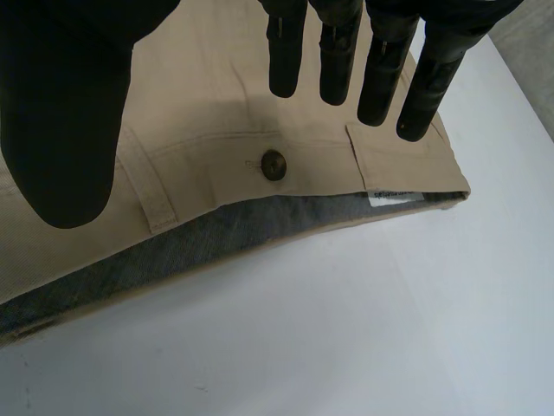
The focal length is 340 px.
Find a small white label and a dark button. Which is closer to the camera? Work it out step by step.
Small white label: pixel (379, 198), depth ≈ 26.7 cm
Dark button: pixel (273, 164), depth ≈ 20.5 cm
Comparison: 20.5 < 26.7
Closer: dark button
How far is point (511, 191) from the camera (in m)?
0.416
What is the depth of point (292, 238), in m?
0.209
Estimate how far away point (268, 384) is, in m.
0.170
